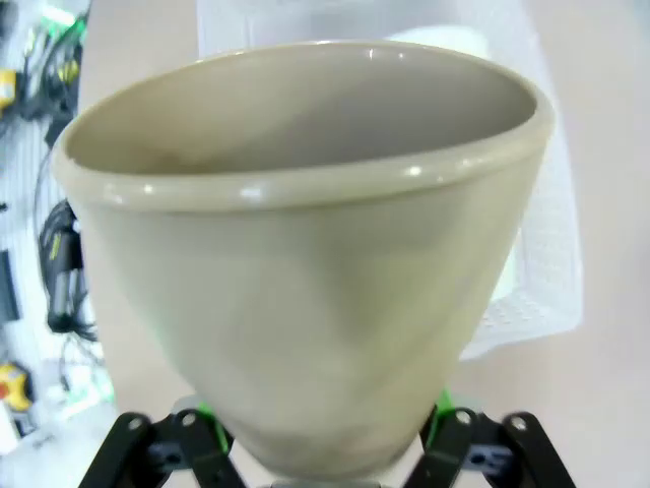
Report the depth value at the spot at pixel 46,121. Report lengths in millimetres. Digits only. 502
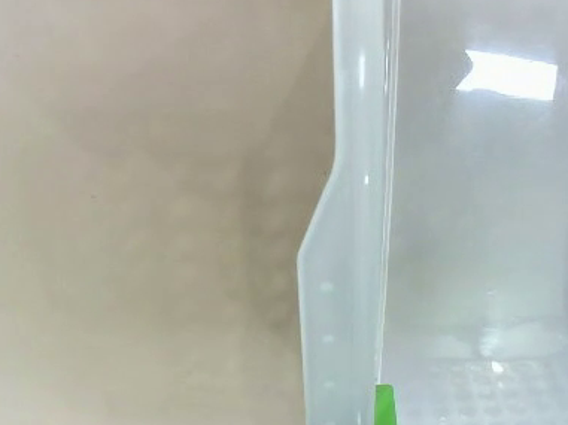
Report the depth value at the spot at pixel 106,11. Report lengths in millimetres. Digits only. 141
